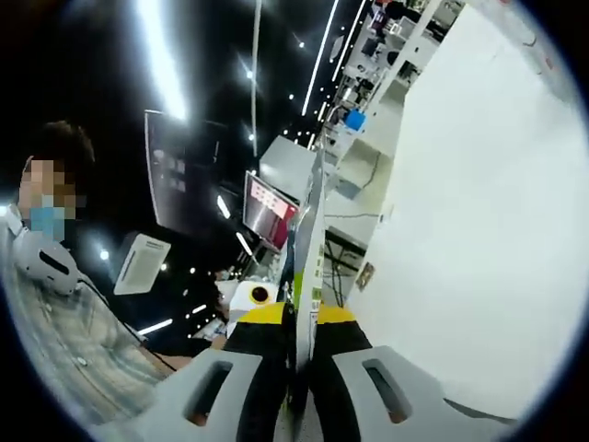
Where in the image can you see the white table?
[479,212]

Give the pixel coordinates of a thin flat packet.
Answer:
(311, 229)

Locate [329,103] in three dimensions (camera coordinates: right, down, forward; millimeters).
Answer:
(1095, -3796, 5636)

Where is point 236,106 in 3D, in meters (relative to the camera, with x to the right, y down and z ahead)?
(-1.039, -1.926, 2.866)

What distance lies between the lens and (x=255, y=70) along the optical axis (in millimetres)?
2480

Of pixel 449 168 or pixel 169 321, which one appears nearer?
pixel 449 168

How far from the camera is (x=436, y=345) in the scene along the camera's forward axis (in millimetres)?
141

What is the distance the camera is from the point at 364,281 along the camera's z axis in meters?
0.419

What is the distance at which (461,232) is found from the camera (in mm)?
196

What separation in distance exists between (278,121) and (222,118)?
7.095ft

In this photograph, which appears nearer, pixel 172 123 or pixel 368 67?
pixel 172 123

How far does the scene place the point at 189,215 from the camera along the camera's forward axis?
76.7 centimetres

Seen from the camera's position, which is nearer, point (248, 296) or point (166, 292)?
point (248, 296)

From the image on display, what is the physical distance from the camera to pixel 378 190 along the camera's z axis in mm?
2860

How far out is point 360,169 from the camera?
3.566 meters

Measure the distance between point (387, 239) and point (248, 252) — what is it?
531.7 centimetres

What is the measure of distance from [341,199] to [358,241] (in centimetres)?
49.9

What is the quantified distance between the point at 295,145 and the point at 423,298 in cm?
507.1

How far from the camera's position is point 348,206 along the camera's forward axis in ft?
6.887
